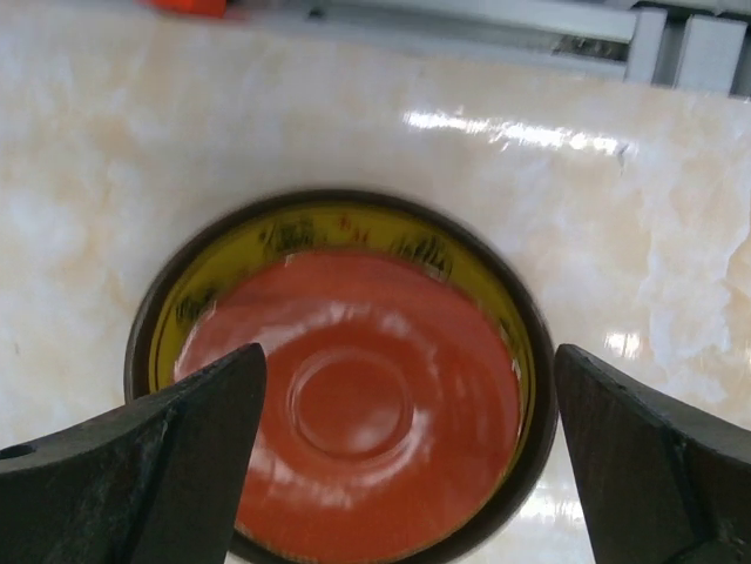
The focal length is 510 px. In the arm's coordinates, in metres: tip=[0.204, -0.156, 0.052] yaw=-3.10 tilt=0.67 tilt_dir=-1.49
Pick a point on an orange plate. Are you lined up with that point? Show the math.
Orange plate: at (387, 441)
Going straight down, the gripper lands at: (413, 334)
Gap right in the picture: about -0.010 m
Gap up in the picture: about -0.041 m
Picture right, in the arm's axes = (cos(yaw), sin(yaw)) = (cos(-3.10), sin(-3.10)) = (-0.999, -0.042)
Picture up, in the arm's axes = (-sin(yaw), cos(yaw)) = (0.042, -0.999)
Move = gap right * picture right + gap up * picture up = -0.010 * (-0.999, -0.042) + (-0.041) * (0.042, -0.999) = (0.008, 0.041) m
Goal = tip + move = (0.204, -0.156) + (0.008, 0.041) = (0.212, -0.115) m
Length of the move = sqrt(0.008^2 + 0.041^2) = 0.042 m
Lined up (within 0.02 m)? 0.042 >= 0.02, so no
